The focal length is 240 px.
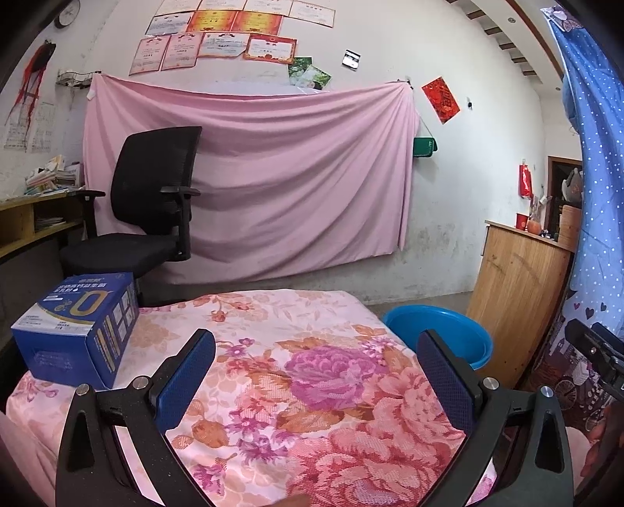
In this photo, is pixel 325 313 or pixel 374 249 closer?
pixel 325 313

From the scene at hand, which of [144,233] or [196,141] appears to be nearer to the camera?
[196,141]

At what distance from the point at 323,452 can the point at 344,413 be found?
0.163 feet

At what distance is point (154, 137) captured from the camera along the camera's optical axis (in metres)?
0.794

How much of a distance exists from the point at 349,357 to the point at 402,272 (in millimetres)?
1423

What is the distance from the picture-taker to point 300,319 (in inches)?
16.38

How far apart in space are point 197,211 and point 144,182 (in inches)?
11.79

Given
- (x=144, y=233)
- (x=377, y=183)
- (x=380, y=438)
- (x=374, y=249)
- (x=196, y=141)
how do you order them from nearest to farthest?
(x=380, y=438) < (x=196, y=141) < (x=144, y=233) < (x=377, y=183) < (x=374, y=249)

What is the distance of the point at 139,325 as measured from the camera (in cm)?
28.4

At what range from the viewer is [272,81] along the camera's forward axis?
968 millimetres

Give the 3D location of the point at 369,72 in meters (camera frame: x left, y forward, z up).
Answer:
(-0.349, 1.087, 1.165)

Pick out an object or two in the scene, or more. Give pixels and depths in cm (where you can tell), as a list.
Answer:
- blue box (78, 328)
- flowered desk (312, 390): 22.2 cm

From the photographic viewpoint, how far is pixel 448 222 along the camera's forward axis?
160.4 cm

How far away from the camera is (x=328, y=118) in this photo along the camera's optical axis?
1.082m

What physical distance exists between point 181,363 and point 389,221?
4.569ft

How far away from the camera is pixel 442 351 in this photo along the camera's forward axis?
8.1 centimetres

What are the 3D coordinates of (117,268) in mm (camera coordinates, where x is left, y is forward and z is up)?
(544, 503, -15)

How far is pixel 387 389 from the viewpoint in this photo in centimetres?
23.1
